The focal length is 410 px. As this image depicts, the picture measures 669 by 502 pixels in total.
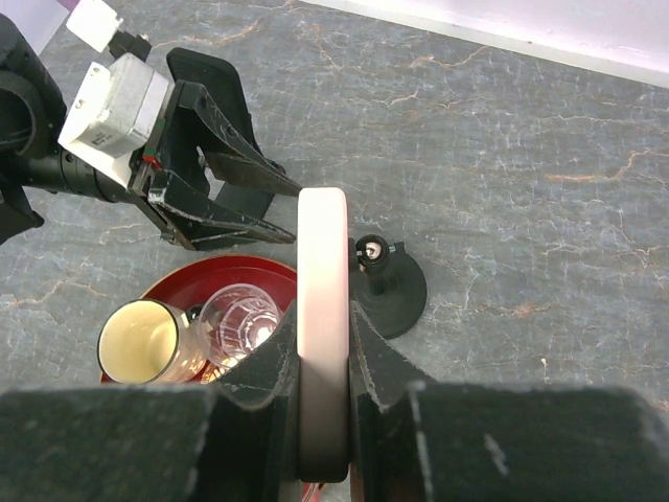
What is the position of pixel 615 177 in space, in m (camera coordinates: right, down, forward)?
(0.336, -0.089, 0.481)

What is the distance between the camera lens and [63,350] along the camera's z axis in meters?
0.518

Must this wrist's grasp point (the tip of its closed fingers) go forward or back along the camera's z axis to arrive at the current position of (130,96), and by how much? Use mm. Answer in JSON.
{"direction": "forward", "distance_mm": 49}

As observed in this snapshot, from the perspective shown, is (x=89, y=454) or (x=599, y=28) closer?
(x=89, y=454)

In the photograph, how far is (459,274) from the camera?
47.4 centimetres

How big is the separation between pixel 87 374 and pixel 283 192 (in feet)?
1.209

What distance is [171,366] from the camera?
400 millimetres

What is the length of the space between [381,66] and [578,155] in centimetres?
28.4

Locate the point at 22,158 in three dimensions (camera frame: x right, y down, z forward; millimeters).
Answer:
(-210, -63, 273)

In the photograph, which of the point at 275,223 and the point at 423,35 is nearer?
the point at 275,223

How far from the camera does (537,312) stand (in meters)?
0.450

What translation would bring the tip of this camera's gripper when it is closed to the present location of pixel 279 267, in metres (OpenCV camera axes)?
(-0.060, -0.003, 0.332)

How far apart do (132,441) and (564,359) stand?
0.489 metres

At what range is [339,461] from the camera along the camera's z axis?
0.089 meters

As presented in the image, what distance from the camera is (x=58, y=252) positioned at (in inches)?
22.12

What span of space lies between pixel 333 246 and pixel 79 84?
2.404 feet

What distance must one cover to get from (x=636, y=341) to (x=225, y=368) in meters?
0.436

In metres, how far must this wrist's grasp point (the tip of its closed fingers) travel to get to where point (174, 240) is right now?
0.212

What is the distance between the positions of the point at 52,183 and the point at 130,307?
177 mm

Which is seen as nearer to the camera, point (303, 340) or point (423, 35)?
point (303, 340)

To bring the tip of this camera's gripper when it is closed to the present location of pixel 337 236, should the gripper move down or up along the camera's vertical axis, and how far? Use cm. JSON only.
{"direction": "up", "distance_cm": 2.4}

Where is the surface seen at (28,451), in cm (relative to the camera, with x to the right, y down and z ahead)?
(-2.4, 1.6, 3.2)

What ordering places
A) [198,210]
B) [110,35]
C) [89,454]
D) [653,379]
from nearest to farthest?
[89,454] → [110,35] → [198,210] → [653,379]

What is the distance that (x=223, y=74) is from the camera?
14.14 inches

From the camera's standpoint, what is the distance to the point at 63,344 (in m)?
0.520

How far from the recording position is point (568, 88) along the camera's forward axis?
0.522 metres

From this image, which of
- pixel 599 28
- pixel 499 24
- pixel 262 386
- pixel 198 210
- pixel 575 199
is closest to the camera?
pixel 262 386
